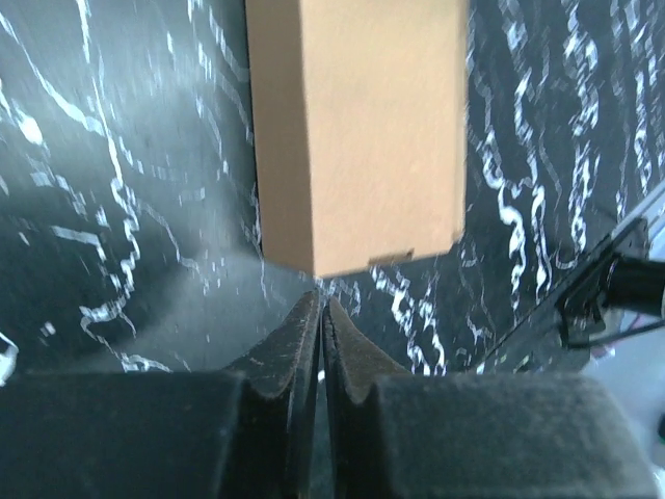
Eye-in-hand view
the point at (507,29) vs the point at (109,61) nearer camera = point at (109,61)
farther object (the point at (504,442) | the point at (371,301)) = point at (371,301)
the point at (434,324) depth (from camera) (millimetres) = 313
